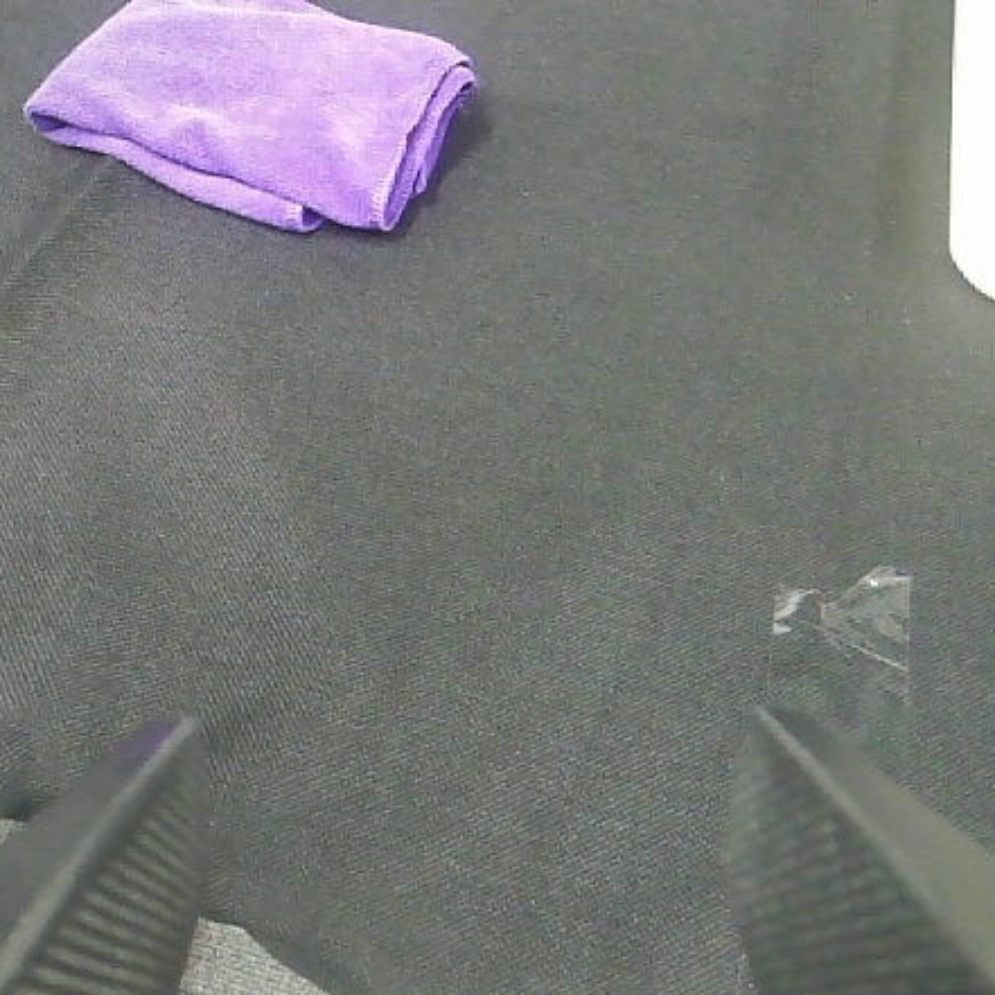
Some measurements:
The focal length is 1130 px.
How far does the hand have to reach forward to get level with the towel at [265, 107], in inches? about 16.9in
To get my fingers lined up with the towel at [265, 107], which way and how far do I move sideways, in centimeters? left 7.8cm
